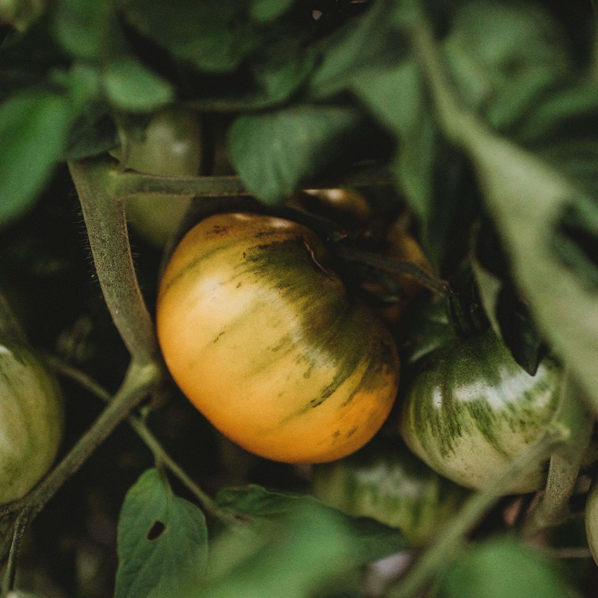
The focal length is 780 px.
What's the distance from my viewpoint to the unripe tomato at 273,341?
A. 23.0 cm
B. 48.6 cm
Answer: A
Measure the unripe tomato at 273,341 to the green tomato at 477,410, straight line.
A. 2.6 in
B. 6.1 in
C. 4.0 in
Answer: A
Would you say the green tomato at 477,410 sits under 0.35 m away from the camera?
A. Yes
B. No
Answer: A
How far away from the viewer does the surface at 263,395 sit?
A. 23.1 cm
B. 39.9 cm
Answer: A
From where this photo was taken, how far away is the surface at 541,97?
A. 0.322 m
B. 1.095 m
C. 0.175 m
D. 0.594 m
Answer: C
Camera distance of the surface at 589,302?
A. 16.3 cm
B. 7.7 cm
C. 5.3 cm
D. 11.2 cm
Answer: A
